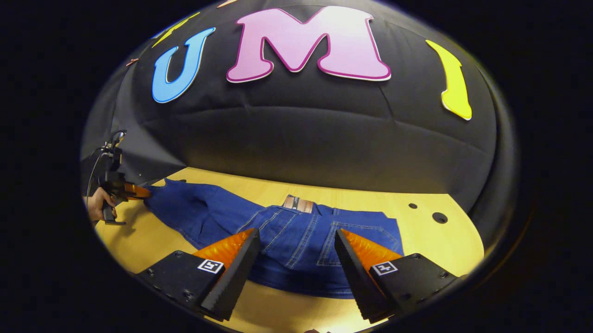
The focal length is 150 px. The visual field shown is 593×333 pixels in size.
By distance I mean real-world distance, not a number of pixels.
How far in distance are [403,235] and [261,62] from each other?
52.8cm

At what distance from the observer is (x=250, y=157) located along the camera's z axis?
1.444 ft

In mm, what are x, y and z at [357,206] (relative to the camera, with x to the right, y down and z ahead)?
(160, 110, 357)

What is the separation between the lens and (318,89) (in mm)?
271

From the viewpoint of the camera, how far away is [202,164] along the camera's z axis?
20.53 inches

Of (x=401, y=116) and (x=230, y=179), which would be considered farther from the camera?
(x=230, y=179)

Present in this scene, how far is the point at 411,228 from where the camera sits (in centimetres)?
23.6

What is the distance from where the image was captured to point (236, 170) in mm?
500

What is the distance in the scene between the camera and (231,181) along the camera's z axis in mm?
486

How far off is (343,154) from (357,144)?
0.046 metres

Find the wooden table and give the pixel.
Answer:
(430, 244)

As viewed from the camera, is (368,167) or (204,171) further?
(204,171)

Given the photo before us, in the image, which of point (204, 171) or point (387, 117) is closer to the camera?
point (387, 117)

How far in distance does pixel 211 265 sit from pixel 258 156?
39.1 centimetres

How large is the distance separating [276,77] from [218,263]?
0.362 meters

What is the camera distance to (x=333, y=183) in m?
0.437

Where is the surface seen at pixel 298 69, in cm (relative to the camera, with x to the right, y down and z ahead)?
(0.3, -24.3, 24.5)

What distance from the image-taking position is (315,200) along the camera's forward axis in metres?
0.400
